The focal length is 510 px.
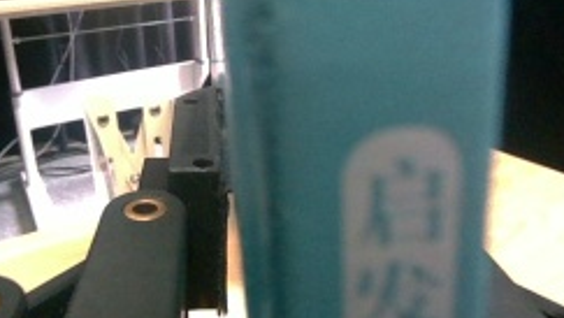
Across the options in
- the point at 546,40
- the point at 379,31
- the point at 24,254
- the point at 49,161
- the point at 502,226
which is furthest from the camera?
the point at 49,161

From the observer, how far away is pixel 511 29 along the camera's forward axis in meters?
1.51

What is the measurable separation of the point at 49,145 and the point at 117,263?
2.26 metres

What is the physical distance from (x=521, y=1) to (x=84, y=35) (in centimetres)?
154.4

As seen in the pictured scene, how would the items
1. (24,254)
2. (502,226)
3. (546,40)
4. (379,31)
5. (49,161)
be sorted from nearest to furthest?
1. (379,31)
2. (24,254)
3. (502,226)
4. (546,40)
5. (49,161)

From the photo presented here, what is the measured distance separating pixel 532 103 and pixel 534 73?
85 millimetres

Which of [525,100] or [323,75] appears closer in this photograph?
[323,75]

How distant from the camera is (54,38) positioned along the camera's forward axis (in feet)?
6.13

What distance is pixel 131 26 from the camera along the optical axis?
81.11 inches

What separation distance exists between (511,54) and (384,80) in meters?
1.65

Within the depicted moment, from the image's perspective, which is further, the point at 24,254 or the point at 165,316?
the point at 24,254

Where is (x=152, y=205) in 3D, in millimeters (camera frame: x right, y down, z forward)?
(-20, 7, 77)

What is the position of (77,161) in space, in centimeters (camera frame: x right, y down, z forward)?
(-88.0, 1.4, 207.7)

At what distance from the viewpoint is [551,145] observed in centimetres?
149.4

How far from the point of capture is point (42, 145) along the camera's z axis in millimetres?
2080

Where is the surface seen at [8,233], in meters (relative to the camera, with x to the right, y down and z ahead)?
(-0.902, 0.250, 1.570)

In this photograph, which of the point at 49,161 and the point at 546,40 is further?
the point at 49,161

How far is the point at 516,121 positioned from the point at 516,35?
248mm

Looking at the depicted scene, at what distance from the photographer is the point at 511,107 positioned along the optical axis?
5.165 ft

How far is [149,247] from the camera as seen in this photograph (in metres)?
0.07

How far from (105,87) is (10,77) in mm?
362

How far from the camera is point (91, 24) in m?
1.95

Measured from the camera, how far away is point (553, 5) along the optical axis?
1.40 meters
